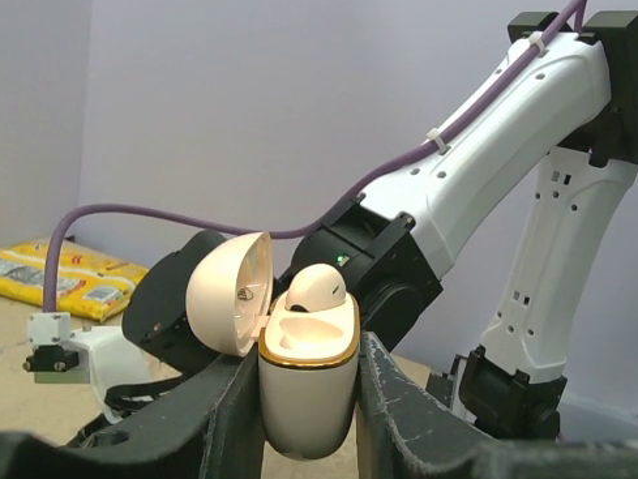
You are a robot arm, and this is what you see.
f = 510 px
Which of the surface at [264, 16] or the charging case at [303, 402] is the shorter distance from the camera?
charging case at [303, 402]
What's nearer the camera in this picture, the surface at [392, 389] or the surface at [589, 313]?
surface at [392, 389]
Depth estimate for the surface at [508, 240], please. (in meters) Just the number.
0.730
